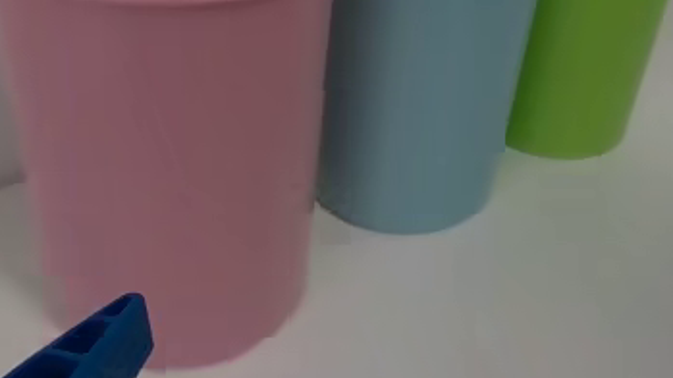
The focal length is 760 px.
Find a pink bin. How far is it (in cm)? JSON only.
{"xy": [164, 87], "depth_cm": 31.3}
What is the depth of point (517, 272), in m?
0.508
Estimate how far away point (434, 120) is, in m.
0.480
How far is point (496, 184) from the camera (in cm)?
59.4
